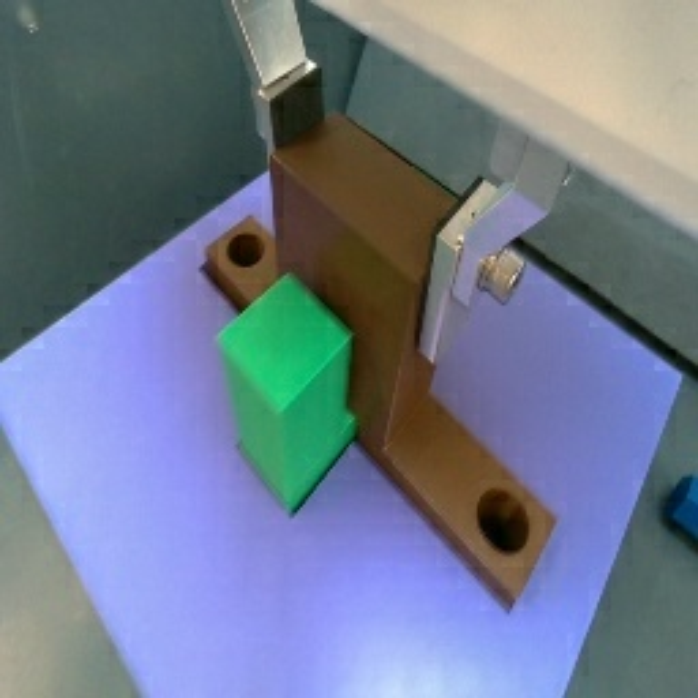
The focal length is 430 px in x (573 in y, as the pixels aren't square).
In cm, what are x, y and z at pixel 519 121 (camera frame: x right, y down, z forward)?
(3.0, -2.8, 7.0)

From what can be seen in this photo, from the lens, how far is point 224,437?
17.5 cm

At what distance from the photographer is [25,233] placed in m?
0.24

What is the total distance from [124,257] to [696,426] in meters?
0.37

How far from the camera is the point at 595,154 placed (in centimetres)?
6.4

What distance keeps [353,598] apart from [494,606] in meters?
0.05

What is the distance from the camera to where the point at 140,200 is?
0.28 metres

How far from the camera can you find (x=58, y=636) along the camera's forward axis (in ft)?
0.60

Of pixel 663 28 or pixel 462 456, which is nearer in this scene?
pixel 663 28

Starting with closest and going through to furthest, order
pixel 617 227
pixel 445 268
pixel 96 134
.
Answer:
1. pixel 445 268
2. pixel 96 134
3. pixel 617 227

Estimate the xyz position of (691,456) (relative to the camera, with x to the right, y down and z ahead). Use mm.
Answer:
(205, 47, 247)

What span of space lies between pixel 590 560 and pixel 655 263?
193 millimetres

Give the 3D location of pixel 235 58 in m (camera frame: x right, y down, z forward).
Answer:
(-0.075, -0.155, 0.300)

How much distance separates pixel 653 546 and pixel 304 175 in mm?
227

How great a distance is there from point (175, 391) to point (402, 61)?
0.29 metres

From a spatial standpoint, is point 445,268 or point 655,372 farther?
point 655,372

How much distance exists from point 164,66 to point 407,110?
19.2 centimetres

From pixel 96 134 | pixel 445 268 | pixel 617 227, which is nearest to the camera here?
pixel 445 268

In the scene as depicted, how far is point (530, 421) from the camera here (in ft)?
0.61

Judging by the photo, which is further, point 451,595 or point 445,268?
point 451,595

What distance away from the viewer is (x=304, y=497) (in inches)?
6.44

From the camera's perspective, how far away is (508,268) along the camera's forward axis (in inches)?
4.19

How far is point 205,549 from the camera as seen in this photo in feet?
0.50
